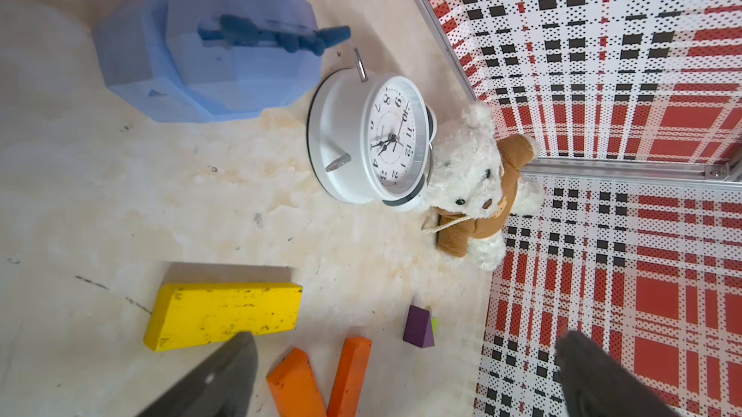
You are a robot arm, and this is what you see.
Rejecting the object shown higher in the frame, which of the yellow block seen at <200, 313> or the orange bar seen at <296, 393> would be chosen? the orange bar
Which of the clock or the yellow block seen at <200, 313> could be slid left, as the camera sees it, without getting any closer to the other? the yellow block
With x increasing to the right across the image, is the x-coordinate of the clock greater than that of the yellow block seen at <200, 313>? yes
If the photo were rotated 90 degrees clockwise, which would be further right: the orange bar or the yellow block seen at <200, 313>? the yellow block
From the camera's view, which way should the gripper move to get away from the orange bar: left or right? right
